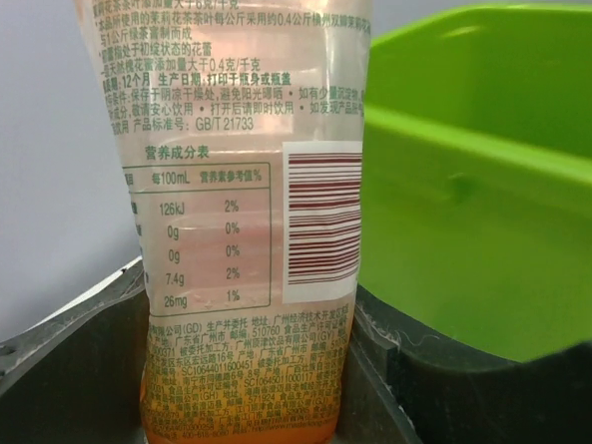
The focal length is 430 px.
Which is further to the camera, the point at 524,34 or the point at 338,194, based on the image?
the point at 524,34

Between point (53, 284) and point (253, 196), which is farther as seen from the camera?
point (53, 284)

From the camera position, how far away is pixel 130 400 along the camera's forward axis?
9.5cm

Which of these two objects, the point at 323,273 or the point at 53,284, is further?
the point at 53,284

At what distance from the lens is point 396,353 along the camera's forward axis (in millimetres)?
76

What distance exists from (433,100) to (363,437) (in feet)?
1.532

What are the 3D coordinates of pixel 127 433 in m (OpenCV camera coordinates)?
(-0.038, 0.048, 0.094)

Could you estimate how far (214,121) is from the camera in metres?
0.075

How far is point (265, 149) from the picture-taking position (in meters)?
0.078

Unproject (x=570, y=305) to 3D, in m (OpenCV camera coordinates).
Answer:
(0.160, 0.049, 0.272)

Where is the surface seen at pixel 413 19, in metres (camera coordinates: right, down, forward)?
(0.145, -0.253, 0.555)

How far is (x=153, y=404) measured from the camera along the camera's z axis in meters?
0.084

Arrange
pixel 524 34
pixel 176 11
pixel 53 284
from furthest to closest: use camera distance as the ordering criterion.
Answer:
pixel 53 284, pixel 524 34, pixel 176 11

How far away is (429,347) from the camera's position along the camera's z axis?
0.263 ft

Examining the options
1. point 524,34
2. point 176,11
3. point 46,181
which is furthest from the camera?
point 46,181

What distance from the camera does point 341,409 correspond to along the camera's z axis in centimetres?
10.2

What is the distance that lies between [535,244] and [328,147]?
22.6 centimetres

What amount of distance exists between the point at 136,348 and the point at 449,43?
1.614 ft

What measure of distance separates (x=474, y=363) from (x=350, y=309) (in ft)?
0.112

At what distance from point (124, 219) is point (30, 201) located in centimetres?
18.1

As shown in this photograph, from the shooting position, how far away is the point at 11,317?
69.1 centimetres

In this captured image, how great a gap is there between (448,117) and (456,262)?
0.843 ft

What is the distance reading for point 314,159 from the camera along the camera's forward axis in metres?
0.081
